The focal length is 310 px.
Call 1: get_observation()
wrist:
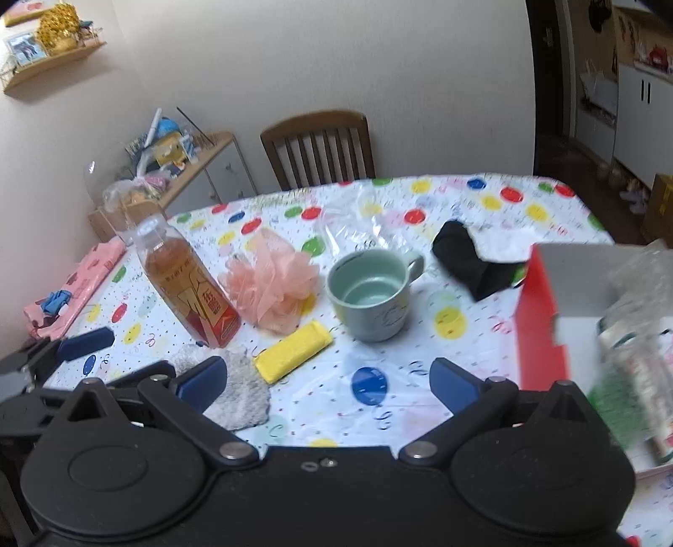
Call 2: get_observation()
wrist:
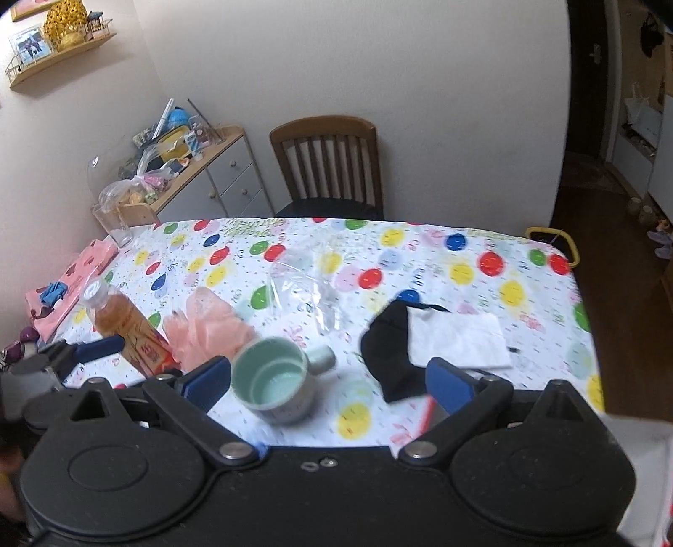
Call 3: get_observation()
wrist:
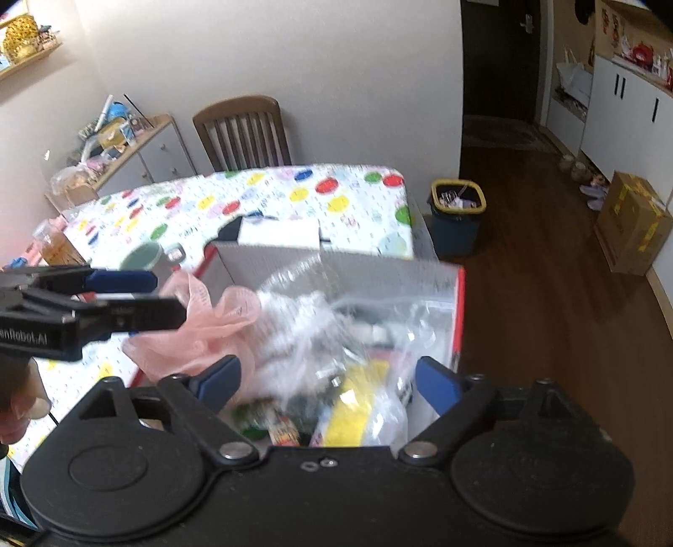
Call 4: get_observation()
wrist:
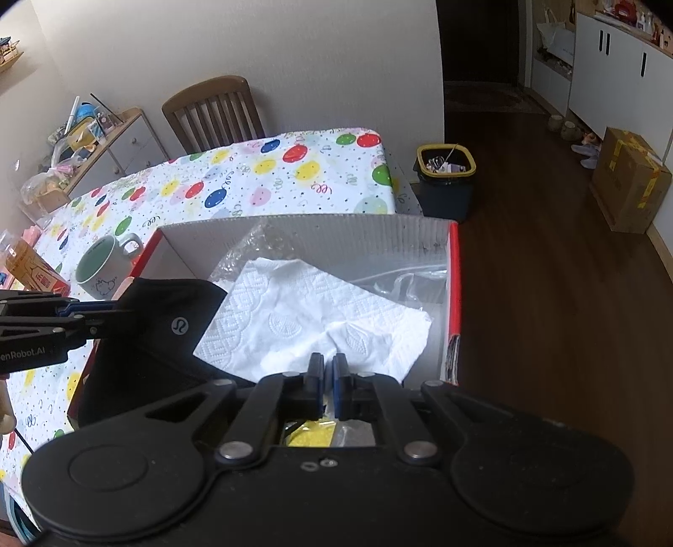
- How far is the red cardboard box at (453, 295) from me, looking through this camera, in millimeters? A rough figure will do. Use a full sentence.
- The red cardboard box at (453, 295) is at a depth of 169mm.
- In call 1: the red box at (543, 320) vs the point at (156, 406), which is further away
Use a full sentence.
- Ranking the red box at (543, 320) and the point at (156, 406) by depth, the farther comes out as the red box at (543, 320).
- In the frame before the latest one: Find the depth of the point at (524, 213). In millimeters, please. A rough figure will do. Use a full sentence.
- From where the picture was taken, the point at (524, 213) is about 1520mm away.
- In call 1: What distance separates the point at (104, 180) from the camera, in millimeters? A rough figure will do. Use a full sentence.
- Looking through the camera, the point at (104, 180) is about 854mm away.
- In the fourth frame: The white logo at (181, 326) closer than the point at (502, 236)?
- Yes
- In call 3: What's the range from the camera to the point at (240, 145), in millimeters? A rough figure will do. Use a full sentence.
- The point at (240, 145) sits 1307mm from the camera.
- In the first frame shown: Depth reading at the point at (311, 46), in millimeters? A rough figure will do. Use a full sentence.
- Relative to the camera, the point at (311, 46) sits at a depth of 927mm.
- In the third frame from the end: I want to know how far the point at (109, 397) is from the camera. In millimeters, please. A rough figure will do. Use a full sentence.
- The distance between the lens and the point at (109, 397) is 62mm.
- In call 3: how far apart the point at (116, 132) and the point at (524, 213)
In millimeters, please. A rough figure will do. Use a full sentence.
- Going straight from the point at (116, 132) to the point at (524, 213) covers 2129mm.
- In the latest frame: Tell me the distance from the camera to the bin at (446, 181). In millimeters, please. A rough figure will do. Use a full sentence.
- Relative to the camera, the bin at (446, 181) sits at a depth of 1134mm.
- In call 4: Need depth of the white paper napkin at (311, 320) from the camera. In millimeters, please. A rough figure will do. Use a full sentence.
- From where the picture was taken, the white paper napkin at (311, 320) is about 167mm away.
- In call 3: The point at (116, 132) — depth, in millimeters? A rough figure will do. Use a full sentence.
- Along the camera's viewing axis, the point at (116, 132) is 1000mm out.
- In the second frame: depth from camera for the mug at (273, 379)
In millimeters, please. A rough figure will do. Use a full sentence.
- The distance between the camera and the mug at (273, 379) comes out to 378mm.
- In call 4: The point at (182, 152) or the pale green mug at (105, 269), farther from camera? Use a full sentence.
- Of the pair the point at (182, 152) and the pale green mug at (105, 269), the one farther out is the point at (182, 152).
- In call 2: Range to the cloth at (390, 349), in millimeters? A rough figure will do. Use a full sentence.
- The camera depth at the cloth at (390, 349) is 358mm.
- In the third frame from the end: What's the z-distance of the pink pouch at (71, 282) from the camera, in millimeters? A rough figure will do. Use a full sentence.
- In camera coordinates, the pink pouch at (71, 282) has a depth of 716mm.
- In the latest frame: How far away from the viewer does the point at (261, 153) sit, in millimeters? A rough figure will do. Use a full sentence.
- The camera sees the point at (261, 153) at a depth of 534mm.
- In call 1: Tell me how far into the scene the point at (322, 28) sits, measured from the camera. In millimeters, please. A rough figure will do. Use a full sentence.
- From the lens, the point at (322, 28) is about 867mm away.
